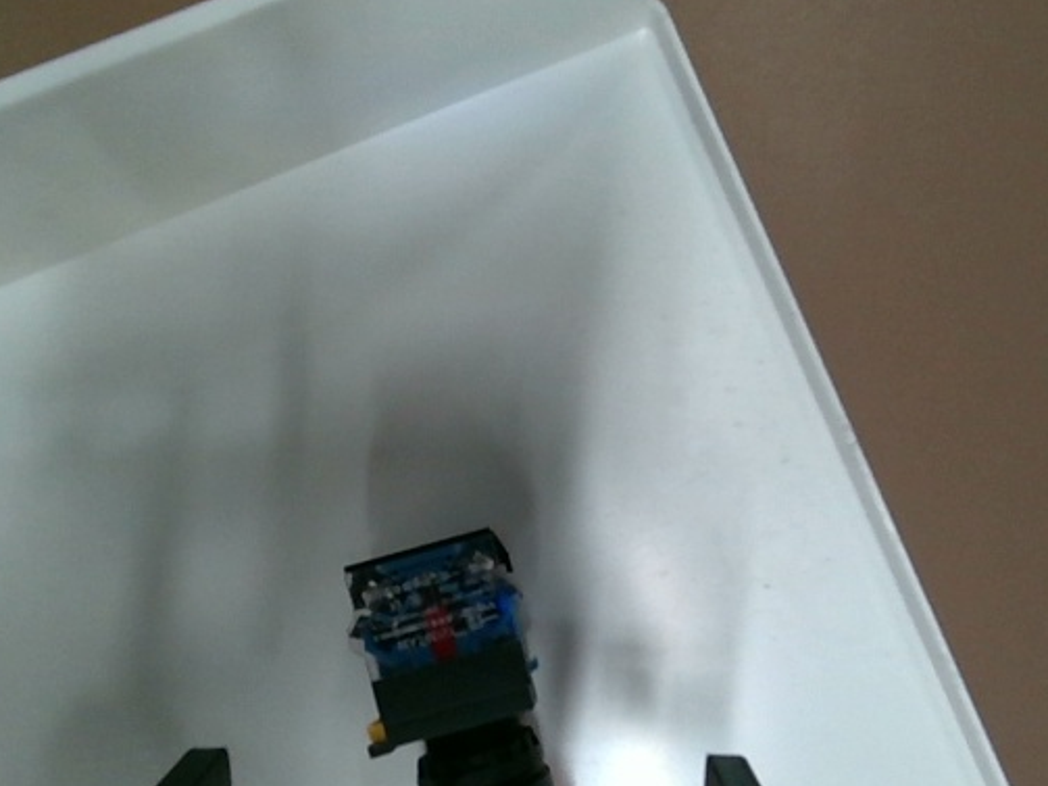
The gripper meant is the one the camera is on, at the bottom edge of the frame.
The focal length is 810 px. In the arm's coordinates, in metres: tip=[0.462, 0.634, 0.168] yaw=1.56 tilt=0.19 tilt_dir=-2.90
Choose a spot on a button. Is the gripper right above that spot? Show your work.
Button: pixel (465, 728)
Spot straight below the gripper: (476, 769)
Gap right in the picture ≈ -0.002 m
Gap up in the picture ≈ 0.008 m
Picture right, in the arm's axes = (cos(yaw), sin(yaw)) = (cos(1.56), sin(1.56)) = (0.011, 1.000)
Picture up, in the arm's axes = (-sin(yaw), cos(yaw)) = (-1.000, 0.011)
Move = gap right × picture right + gap up × picture up = -0.002 × (0.011, 1.000) + 0.008 × (-1.000, 0.011) = (-0.008, -0.002) m
Goal = tip + move = (0.462, 0.634) + (-0.008, -0.002) = (0.454, 0.632) m
Length of the move = √((-0.008)² + (-0.002)²) = 0.008 m
Lined up (within 0.02 m)? 0.008 < 0.02, so yes
